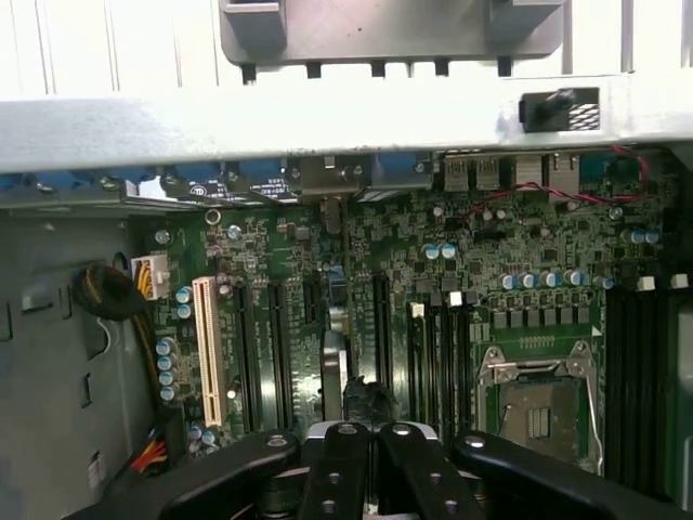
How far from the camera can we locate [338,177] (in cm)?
14.2

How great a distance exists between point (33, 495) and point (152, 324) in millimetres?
105

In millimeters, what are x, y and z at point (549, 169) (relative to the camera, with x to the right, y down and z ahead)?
(107, -50, 223)

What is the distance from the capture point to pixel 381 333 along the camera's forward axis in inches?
10.07

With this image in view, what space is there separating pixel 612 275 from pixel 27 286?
302 mm

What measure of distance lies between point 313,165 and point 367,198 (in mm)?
75

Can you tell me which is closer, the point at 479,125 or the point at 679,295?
the point at 479,125

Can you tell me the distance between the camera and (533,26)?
0.246 meters

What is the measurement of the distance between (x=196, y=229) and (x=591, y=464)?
0.286m

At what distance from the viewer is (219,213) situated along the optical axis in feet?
0.808

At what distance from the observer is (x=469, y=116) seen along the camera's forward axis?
100 millimetres

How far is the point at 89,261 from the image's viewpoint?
0.663 feet

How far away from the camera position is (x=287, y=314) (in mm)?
254

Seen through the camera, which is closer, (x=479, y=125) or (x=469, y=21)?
(x=479, y=125)

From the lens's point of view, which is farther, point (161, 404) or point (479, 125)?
point (161, 404)

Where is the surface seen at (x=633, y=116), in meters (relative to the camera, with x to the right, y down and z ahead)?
(0.070, -0.036, 0.102)

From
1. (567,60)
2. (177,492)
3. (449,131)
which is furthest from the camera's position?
(567,60)

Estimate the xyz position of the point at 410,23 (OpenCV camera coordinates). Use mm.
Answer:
(40, -146, 256)

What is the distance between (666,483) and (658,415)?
4.5 centimetres

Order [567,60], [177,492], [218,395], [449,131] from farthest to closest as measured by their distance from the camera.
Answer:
[567,60] → [218,395] → [449,131] → [177,492]

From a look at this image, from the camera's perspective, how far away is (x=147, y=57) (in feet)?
0.848

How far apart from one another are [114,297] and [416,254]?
161 mm

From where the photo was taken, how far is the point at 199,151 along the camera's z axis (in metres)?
0.099
